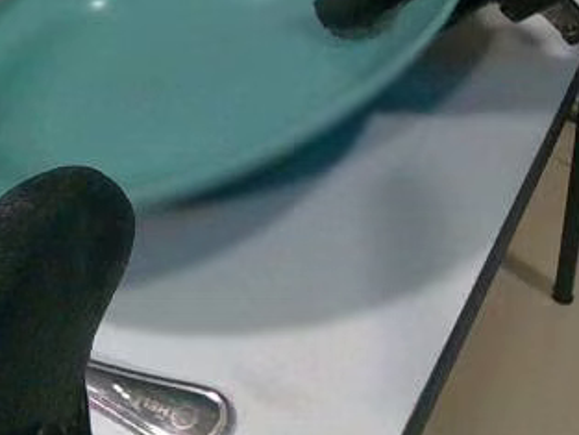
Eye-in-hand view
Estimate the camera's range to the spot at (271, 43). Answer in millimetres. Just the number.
315

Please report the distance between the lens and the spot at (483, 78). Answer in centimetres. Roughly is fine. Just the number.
29

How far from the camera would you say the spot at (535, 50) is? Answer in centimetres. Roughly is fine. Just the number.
30

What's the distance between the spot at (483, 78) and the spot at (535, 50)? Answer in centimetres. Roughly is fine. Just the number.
3

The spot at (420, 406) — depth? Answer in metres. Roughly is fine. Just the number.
0.21

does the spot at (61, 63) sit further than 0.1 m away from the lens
Yes

